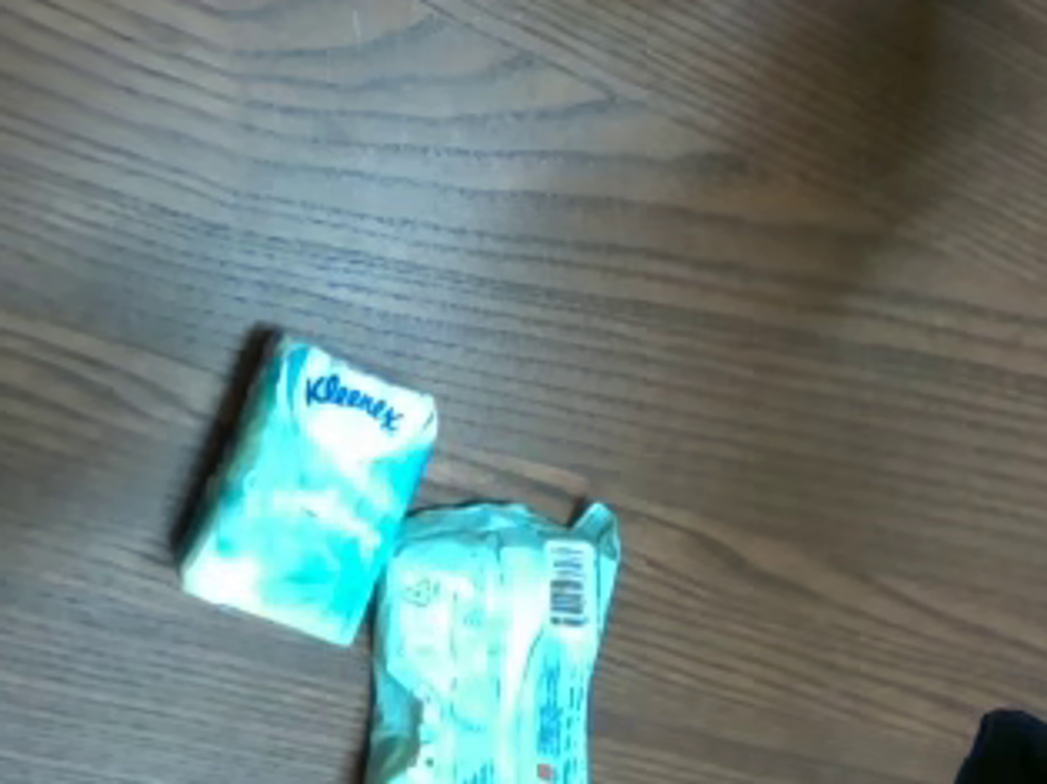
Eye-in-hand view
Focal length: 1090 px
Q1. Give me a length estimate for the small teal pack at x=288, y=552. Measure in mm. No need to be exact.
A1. Approximately 72 millimetres.

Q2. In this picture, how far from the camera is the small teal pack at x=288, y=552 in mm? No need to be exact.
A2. Approximately 296 millimetres.

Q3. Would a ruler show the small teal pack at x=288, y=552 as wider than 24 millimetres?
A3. Yes.

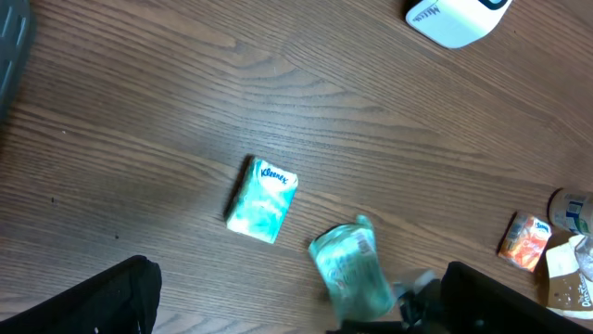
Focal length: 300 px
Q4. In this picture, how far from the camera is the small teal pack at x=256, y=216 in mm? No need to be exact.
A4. Approximately 296 millimetres.

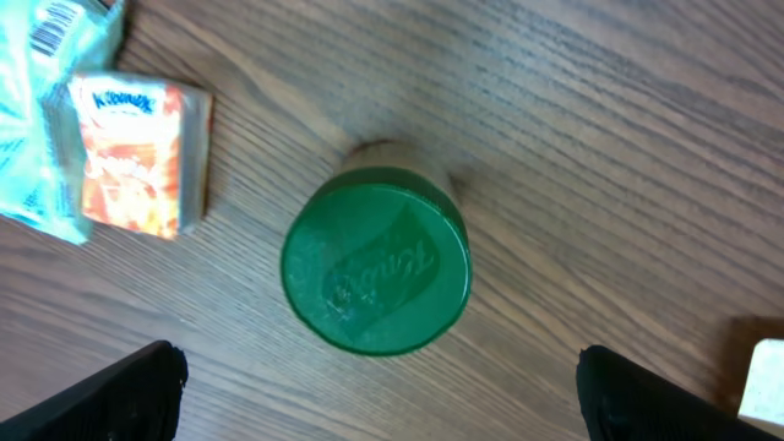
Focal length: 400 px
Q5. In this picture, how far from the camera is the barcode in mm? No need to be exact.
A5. Approximately 170 millimetres.

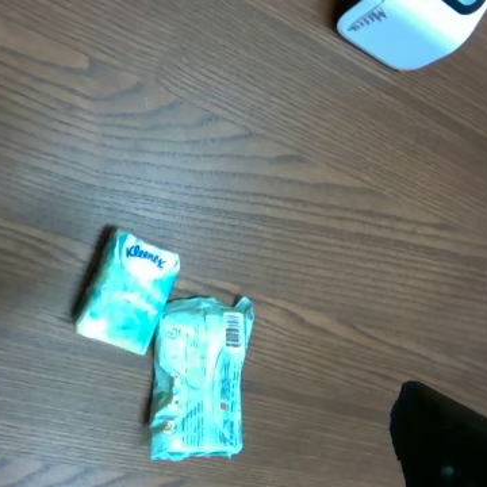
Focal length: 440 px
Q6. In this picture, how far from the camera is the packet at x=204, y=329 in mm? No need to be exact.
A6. Approximately 323 millimetres.

